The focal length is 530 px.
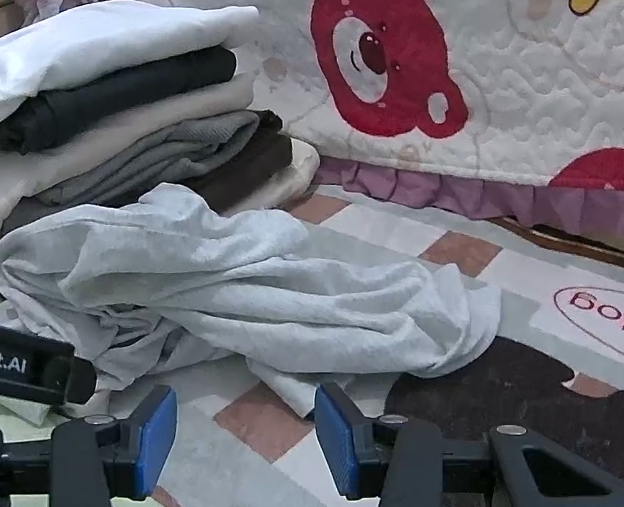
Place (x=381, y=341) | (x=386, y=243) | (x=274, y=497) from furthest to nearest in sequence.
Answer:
(x=386, y=243) > (x=381, y=341) > (x=274, y=497)

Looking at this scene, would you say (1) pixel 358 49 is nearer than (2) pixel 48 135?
No

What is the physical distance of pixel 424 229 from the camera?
58.5cm

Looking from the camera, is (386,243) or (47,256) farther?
(386,243)

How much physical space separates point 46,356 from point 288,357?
210mm

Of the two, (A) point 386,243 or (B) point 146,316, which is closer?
(B) point 146,316

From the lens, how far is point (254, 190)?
61.7cm

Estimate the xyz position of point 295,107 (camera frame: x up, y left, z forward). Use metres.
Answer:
(0.203, 0.020, 0.730)

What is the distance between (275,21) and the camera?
0.700m

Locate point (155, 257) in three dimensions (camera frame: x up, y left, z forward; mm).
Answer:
(-2, 106, 352)

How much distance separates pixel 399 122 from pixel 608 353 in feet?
1.211

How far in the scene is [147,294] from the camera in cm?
36.9

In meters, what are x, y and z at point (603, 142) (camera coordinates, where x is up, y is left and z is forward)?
(0.110, -0.287, 0.461)

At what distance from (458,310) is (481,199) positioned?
192 mm

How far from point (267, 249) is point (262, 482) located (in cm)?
16.4

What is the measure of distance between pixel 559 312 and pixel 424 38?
0.325 m

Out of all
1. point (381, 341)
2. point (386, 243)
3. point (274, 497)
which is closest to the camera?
point (274, 497)

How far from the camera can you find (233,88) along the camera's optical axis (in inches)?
22.12

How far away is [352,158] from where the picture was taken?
0.685 meters

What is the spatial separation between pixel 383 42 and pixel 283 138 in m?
0.168

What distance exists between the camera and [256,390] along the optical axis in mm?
401

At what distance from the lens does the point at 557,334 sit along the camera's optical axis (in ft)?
1.356

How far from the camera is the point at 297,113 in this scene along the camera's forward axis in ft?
2.392
